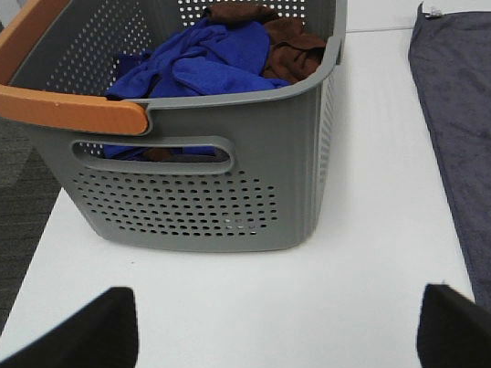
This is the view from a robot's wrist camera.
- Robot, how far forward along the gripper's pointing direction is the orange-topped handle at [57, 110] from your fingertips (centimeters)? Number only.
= 20.0
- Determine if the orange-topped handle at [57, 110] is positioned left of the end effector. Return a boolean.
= True
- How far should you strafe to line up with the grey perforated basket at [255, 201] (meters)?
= left 0.014
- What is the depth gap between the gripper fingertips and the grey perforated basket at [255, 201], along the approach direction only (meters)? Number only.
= 0.244
